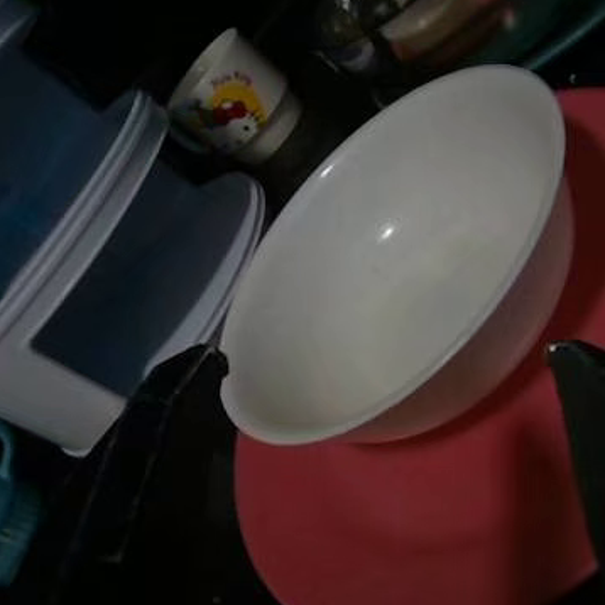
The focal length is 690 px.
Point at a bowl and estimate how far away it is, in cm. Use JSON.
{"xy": [403, 259], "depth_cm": 26.8}
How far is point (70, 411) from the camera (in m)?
0.381
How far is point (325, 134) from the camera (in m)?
0.440
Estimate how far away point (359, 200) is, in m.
0.278
